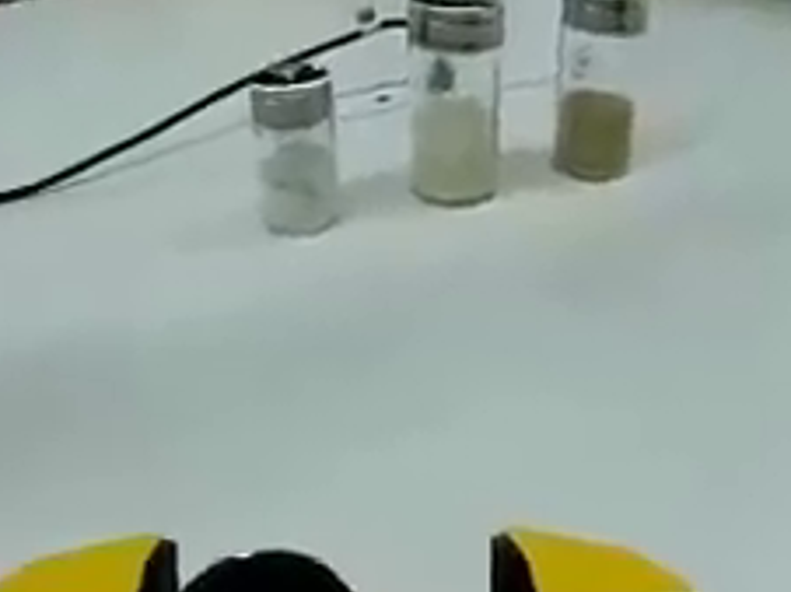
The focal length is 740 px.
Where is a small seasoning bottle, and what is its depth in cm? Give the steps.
Location: (292, 103)
Endpoints: (289, 69), (304, 233)
Span in pixels = sqrt((304 - 289)^2 + (233 - 69)^2) = 165 px
Physical span: about 9.3 cm
Depth = focal length * physical span / span in pixels = 740 * 9.3 / 165 = 41.7 cm
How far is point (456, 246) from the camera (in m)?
0.404
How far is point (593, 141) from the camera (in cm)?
44.5
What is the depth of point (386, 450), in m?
0.286
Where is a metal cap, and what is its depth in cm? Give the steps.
Location: (453, 15)
Endpoints: (407, 17), (502, 17)
Span in pixels = 502 - 407 = 95 px
Physical span: about 5.1 cm
Depth = focal length * physical span / span in pixels = 740 * 5.1 / 95 = 39.7 cm
